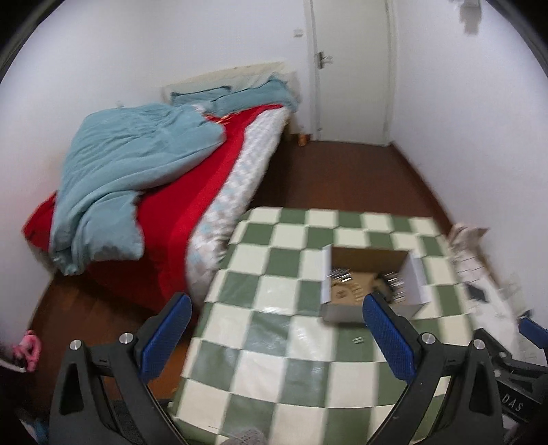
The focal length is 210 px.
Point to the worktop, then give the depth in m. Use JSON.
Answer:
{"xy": [274, 376], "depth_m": 0.270}

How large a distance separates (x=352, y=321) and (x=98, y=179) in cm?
73.7

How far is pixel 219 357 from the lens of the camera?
0.966 feet

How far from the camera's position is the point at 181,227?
1.539 feet

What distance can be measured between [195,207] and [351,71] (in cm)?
210.6

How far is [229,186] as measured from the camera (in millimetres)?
657

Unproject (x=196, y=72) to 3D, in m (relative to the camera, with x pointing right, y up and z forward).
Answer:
(-0.883, 1.780, 1.720)

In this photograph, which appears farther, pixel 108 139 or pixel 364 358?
pixel 108 139

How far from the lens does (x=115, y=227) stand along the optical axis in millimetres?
401

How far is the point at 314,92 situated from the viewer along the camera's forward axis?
1801 mm

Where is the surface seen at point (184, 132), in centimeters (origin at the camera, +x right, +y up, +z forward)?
(-37.3, 40.8, 73.5)

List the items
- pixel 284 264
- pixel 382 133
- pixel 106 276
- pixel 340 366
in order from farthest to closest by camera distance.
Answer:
pixel 382 133 → pixel 106 276 → pixel 284 264 → pixel 340 366

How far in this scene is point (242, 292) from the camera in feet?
1.28

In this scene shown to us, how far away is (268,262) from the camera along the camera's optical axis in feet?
1.45

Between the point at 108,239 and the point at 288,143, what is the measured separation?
2134 mm

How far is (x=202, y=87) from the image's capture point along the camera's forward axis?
5.941 ft

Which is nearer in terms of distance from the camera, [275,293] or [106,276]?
[275,293]

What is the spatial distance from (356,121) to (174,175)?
2.07 meters
